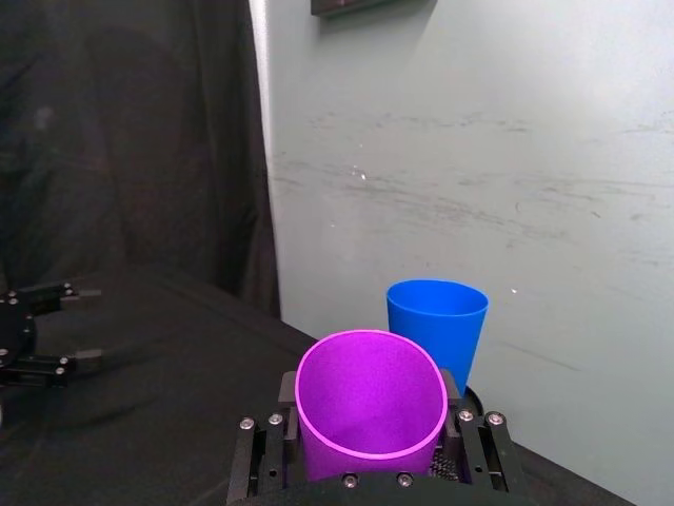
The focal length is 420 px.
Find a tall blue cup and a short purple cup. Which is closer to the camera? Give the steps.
Tall blue cup: at (436, 326), depth ≈ 23.6 cm
Short purple cup: at (368, 405), depth ≈ 17.0 cm
Comparison: 17.0 < 23.6
Closer to the camera: short purple cup
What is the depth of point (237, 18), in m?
0.868
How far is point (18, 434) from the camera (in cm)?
38.2
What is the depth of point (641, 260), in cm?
50.3
